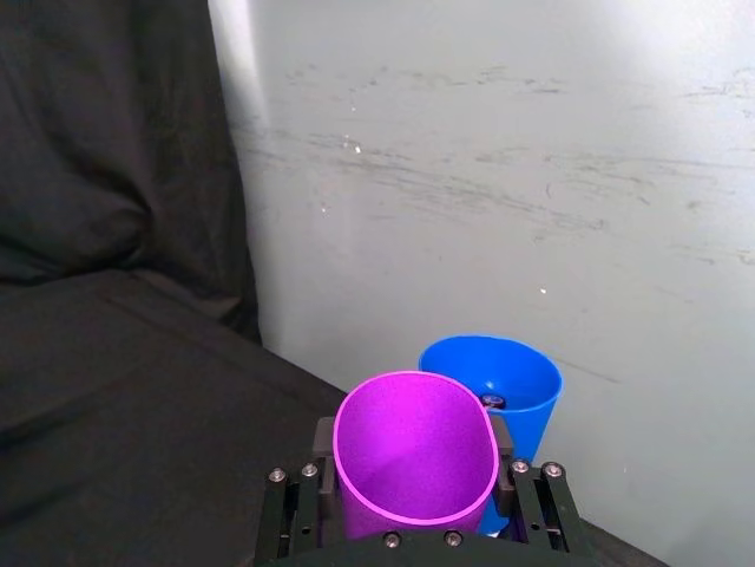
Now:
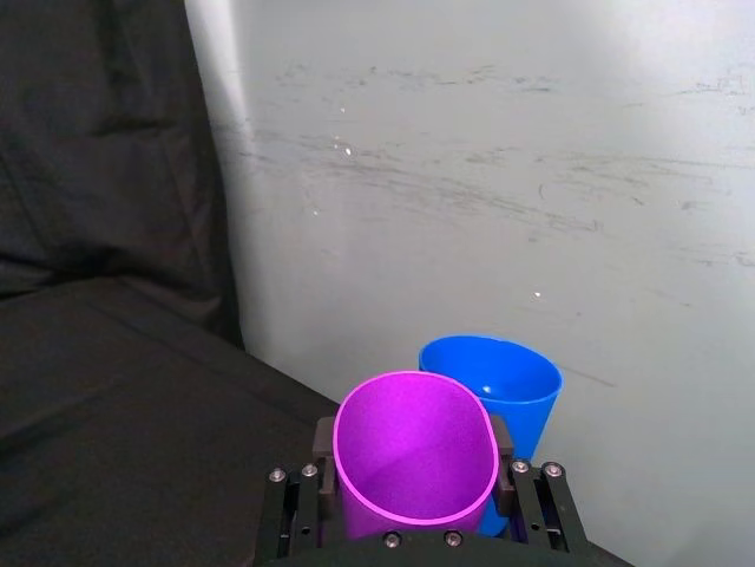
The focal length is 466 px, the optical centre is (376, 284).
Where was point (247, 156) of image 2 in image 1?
[256, 153]
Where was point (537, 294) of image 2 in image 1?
[542, 291]
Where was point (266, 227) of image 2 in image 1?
[274, 224]
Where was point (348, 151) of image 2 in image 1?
[358, 150]
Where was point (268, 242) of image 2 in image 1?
[276, 239]
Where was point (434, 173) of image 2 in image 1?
[443, 171]
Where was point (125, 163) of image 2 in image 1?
[140, 159]
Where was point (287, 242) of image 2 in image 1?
[295, 239]
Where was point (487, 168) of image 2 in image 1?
[496, 167]
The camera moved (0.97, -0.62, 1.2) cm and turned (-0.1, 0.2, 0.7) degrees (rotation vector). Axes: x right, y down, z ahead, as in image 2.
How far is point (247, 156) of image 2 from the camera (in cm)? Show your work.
Match in image 1: (256, 153)
Lens distortion: small
Corrected for the turn = (256, 153) rotated by (0.1, -0.2, -0.7) degrees = (253, 153)
Parallax in x = 253 - 247 = 6 px, too small to triangulate
Depth by eye ≈ 87.6 cm
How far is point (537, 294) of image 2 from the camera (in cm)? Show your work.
Match in image 1: (542, 291)
Lens distortion: small
Corrected for the turn = (542, 291) rotated by (0.1, -0.2, -0.7) degrees = (540, 288)
Parallax in y = 288 - 294 = -6 px, too small to triangulate
Depth by eye ≈ 57.3 cm
